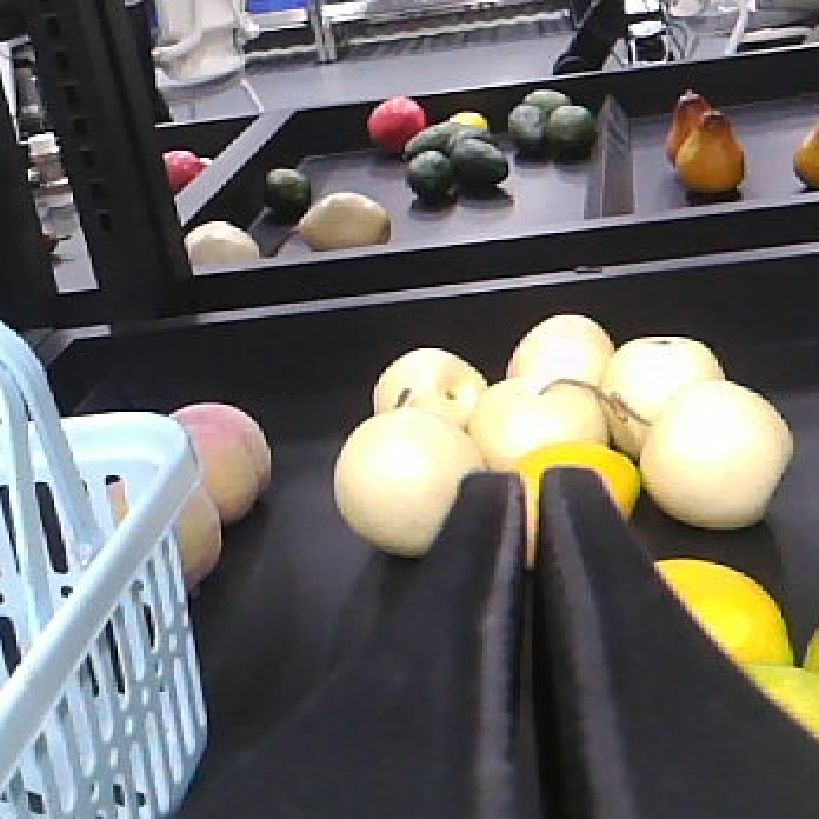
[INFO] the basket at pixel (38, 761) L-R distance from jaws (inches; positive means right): -5.9
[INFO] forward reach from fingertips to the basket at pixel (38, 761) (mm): 186
